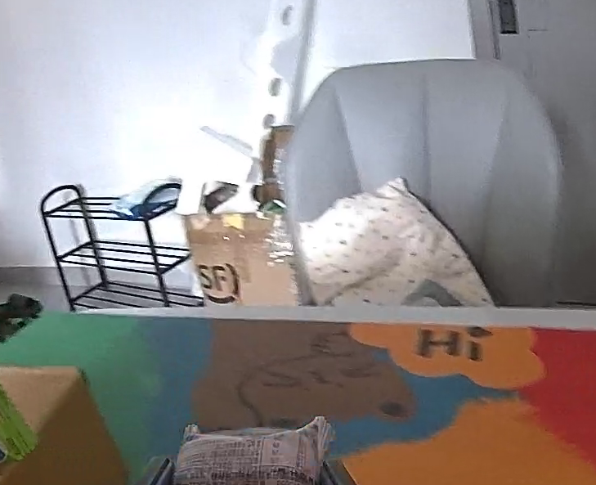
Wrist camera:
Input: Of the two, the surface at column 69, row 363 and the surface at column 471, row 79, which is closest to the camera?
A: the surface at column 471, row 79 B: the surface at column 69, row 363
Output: B
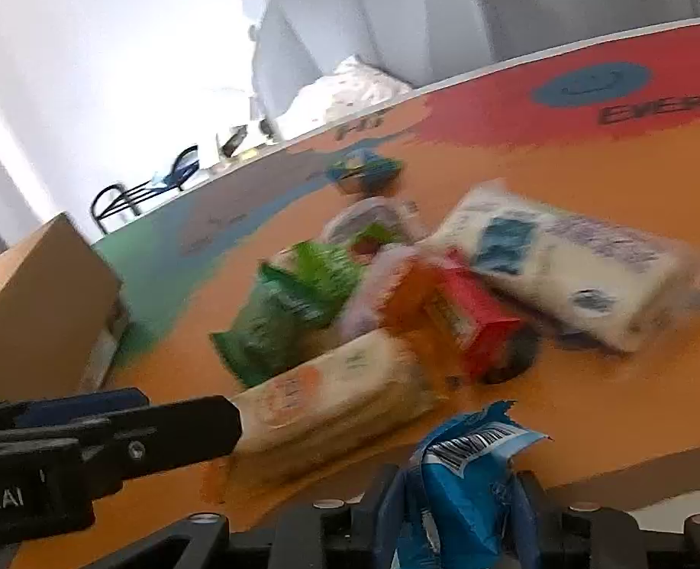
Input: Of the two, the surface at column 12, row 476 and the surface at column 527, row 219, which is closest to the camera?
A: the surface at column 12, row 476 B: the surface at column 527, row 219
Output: A
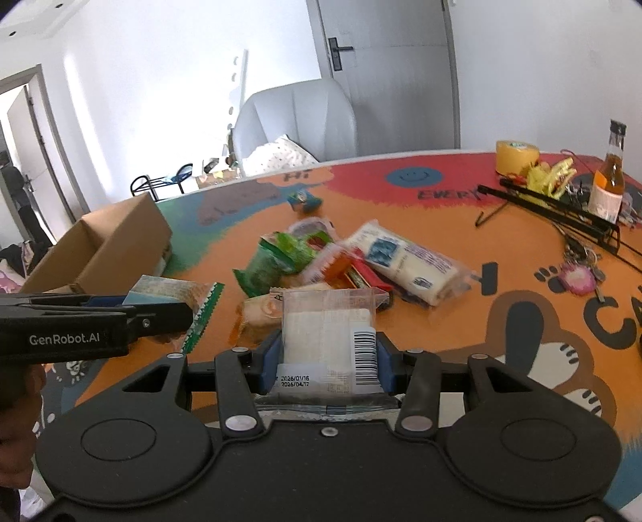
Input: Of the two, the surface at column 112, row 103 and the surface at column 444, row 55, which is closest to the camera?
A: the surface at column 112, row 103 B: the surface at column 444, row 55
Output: B
